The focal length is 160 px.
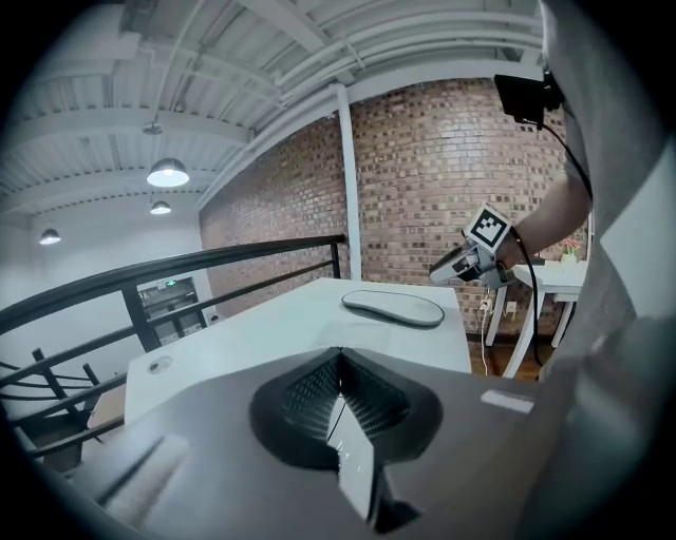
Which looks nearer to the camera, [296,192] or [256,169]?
[296,192]

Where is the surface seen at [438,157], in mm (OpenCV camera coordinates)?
(835, -915, 1006)

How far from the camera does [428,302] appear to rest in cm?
43.7

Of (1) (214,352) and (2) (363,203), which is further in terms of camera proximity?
(2) (363,203)

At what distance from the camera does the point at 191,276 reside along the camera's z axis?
4270 millimetres

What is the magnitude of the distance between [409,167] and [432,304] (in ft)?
4.164

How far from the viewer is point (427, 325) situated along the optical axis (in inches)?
12.95

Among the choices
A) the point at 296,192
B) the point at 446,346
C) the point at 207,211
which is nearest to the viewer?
the point at 446,346

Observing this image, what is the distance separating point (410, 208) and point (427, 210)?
0.143 metres

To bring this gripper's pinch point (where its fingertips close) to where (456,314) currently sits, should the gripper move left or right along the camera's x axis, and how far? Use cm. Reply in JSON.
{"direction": "right", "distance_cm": 30.3}

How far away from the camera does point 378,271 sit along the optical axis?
152.0 cm

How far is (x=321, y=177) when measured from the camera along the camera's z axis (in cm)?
161.2

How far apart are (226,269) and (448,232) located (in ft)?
14.551

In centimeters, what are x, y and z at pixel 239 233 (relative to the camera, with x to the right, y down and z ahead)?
(-192.1, -71.4, 283.2)

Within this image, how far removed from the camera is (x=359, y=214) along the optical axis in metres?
1.490

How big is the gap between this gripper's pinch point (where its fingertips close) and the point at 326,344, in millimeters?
228

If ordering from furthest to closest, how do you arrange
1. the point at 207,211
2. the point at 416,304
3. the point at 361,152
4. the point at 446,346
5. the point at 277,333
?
the point at 207,211
the point at 361,152
the point at 416,304
the point at 277,333
the point at 446,346

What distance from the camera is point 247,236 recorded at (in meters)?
2.667

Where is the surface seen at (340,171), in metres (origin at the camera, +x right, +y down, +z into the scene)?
(0.044, -1.009, 1.480)

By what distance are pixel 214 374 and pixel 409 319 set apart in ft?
1.421

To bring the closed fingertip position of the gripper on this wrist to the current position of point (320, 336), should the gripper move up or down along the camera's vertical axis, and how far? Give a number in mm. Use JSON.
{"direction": "down", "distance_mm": 99}

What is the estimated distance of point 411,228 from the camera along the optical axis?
1270 millimetres

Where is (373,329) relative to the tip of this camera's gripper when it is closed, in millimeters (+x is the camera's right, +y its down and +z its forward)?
(78, 86, 241)

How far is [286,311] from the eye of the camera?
0.479 m

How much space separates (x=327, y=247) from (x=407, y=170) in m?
1.105

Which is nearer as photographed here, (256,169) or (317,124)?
(317,124)

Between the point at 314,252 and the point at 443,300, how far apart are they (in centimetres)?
160.2
